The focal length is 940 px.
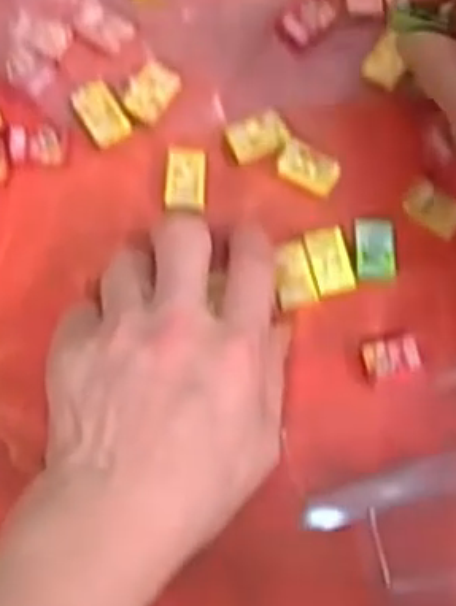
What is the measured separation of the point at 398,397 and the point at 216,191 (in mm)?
114

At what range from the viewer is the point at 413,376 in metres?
0.39

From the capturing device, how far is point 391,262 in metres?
0.40

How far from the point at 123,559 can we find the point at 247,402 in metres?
0.07

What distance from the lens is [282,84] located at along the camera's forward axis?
16.36 inches

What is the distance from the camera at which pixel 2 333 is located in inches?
15.19

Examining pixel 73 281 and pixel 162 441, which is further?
pixel 73 281

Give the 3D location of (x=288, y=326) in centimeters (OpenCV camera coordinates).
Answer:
(2.5, 0.9, 38.8)

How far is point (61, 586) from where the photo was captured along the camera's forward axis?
0.30 metres

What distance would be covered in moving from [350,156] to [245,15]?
0.08 m

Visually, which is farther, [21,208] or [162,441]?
[21,208]

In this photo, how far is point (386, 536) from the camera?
37.5 cm

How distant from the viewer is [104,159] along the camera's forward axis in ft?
1.31

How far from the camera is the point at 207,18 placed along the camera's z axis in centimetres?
41.7

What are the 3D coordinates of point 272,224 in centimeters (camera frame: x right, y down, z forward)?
(1.9, -3.4, 39.6)

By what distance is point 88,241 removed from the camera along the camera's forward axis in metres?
0.40

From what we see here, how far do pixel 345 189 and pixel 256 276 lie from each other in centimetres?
7.3

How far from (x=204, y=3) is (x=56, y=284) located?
0.478 feet

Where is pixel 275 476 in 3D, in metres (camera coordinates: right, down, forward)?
(0.018, 0.067, 0.374)

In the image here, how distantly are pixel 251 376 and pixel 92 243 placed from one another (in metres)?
0.10
